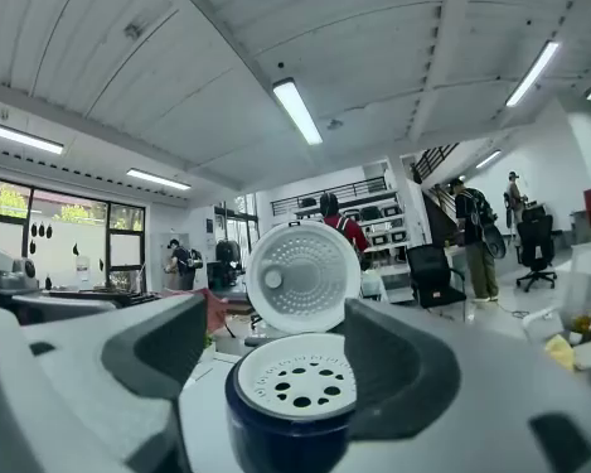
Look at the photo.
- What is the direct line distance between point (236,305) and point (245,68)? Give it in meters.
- Somewhere around 3.864 meters.
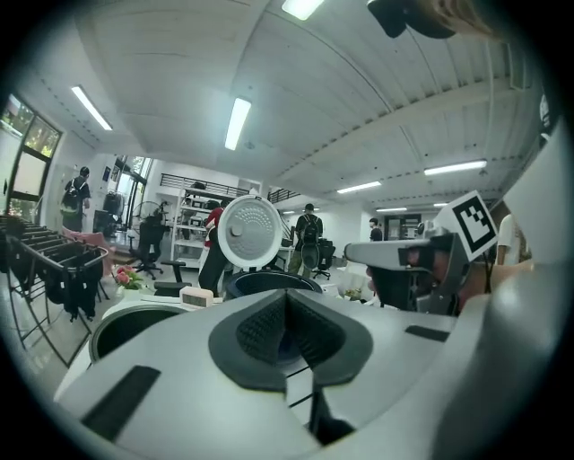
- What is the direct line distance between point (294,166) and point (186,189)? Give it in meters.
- Somewhere around 2.668 meters.
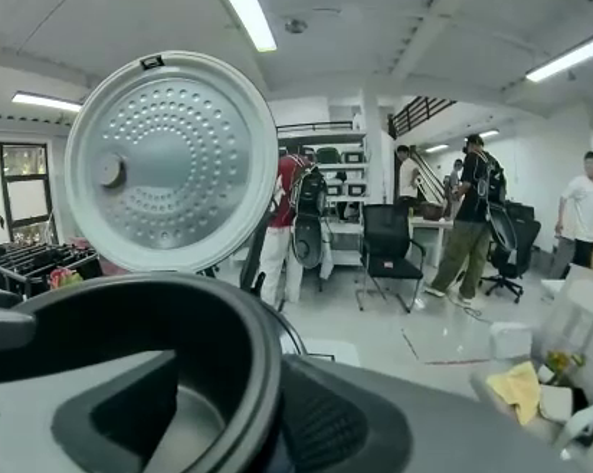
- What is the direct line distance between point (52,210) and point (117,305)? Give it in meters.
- Somewhere around 4.866 meters.
